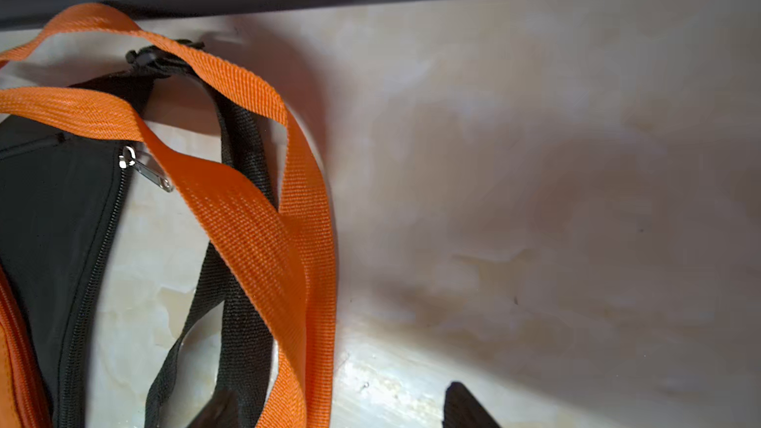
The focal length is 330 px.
**Question:** To move the coarse woven black strap located at (245, 334) off the picture by the shortest route, should it be slid right or left?
**Answer:** left

**Question:** If this picture were rotated 90 degrees clockwise, which of the coarse woven black strap located at (245, 334) or the peach strap located at (275, 246) would be further left?
**Answer:** the coarse woven black strap

**Question:** If I add a logo on one half, which half makes it overlap the coarse woven black strap located at (245, 334), left or right?
**Answer:** left

**Question:** If rows were numbered upward starting from the bottom edge, which of the coarse woven black strap located at (245, 334) or the peach strap located at (275, 246) would be in a higher-numbered row?
**Answer:** the peach strap

